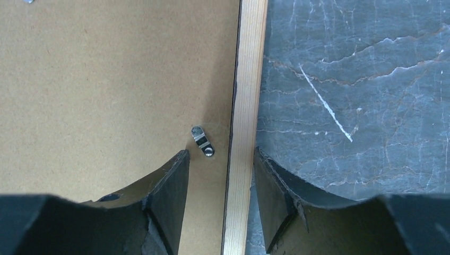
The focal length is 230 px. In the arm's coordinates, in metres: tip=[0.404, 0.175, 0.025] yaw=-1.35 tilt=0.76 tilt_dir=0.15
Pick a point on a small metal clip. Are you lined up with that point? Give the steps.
Small metal clip: pixel (199, 135)
Where the gripper would land if lowered straight down: (220, 149)
Gap right in the image ≈ -0.015 m
Gap up in the image ≈ 0.011 m
Image right, in the arm's axes = (cos(yaw), sin(yaw)) = (cos(-1.35), sin(-1.35)) = (0.219, -0.976)
Image up, in the arm's axes = (-sin(yaw), cos(yaw)) = (0.976, 0.219)
Move = gap right × image right + gap up × image up = -0.015 × (0.219, -0.976) + 0.011 × (0.976, 0.219) = (0.007, 0.017) m
New position = tip + move = (0.404, 0.175) + (0.007, 0.017) = (0.411, 0.192) m
Distance to move = √(0.007² + 0.017²) = 0.018 m
Lined up (within 0.02 m)? 0.018 < 0.02, so yes
